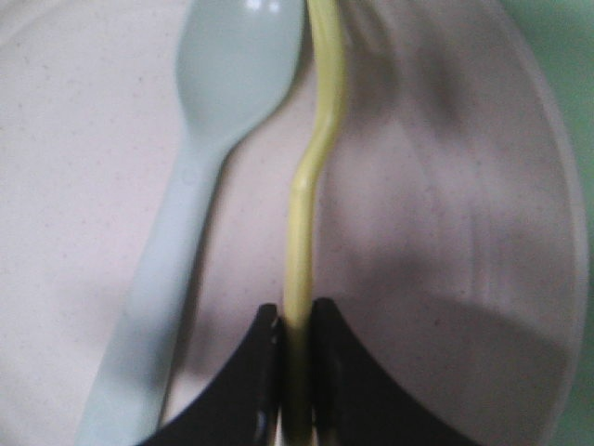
Q: What's the depth to the spot at (42, 408)? Measure in inches. Return JSON.
A: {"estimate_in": 5.2}
Q: I'd like the distance from the camera to the spot at (256, 183). Measure in inches. Return JSON.
A: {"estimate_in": 4.9}
Q: How much is the distance from the spot at (256, 183) to the spoon at (205, 139)? Measure in inches. Return JSON.
A: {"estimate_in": 0.7}
Q: Please compute the straight-line distance between the spot at (42, 408) and the spot at (349, 201). Measure in inches. Return JSON.
A: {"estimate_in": 4.2}
Q: Please report the distance between the lens and the spoon at (205, 139). Measure in inches. Return JSON.
A: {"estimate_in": 5.0}
